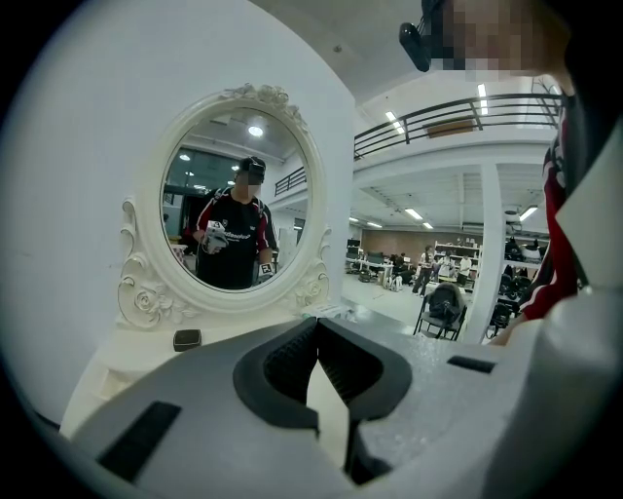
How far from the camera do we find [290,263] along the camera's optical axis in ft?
1.618

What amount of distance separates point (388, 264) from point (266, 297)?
5727mm

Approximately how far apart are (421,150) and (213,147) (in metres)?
2.694

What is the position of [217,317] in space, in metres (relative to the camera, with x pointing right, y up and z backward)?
(-0.265, -0.191, -0.340)

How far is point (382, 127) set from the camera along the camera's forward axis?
242.2 centimetres

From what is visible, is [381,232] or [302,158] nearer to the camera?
[302,158]

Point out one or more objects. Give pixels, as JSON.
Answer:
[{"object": "dark square compact", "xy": [187, 340]}]

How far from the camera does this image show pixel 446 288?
4.363ft

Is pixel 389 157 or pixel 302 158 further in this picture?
pixel 389 157

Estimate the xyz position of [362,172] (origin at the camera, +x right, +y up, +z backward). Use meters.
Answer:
(0.987, 1.538, -2.708)

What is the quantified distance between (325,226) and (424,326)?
2.322m

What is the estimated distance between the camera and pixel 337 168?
58.7cm

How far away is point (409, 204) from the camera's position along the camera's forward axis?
3.834m

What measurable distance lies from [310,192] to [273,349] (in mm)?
521

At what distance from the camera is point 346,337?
76mm

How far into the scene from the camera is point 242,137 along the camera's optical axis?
0.364m

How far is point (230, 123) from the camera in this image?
0.324m

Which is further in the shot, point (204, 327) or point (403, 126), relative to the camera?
point (403, 126)
